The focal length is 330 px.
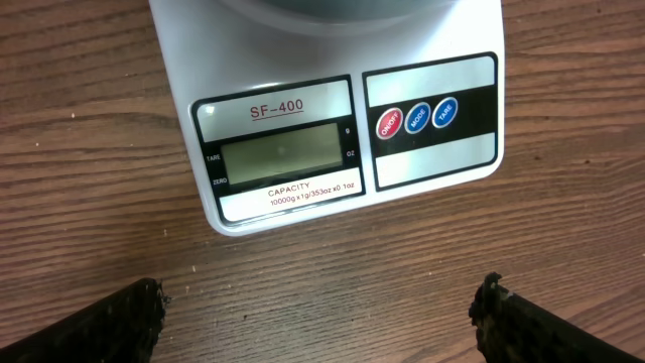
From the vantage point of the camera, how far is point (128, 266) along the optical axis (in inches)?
6.15

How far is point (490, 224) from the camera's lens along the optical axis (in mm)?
193

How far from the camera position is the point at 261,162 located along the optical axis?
14.5 cm

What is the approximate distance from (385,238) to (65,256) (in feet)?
0.516

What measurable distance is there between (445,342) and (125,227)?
190 millimetres

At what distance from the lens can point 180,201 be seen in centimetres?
15.7

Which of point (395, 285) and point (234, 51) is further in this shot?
point (395, 285)

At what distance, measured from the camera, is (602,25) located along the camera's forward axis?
190mm

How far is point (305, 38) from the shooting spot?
0.136 m

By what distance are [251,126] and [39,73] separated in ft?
0.308

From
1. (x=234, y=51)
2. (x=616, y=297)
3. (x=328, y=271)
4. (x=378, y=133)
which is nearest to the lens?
(x=234, y=51)

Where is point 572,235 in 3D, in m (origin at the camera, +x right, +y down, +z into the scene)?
(0.159, 0.034, 0.206)

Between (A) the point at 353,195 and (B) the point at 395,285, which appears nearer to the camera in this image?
(A) the point at 353,195

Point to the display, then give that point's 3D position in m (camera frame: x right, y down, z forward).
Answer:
[280, 156], at (-0.019, -0.011, 0.146)

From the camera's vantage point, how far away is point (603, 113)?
19.9cm

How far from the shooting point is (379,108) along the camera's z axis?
15.0 centimetres

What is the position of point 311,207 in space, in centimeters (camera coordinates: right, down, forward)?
(-0.6, 1.2, 15.5)
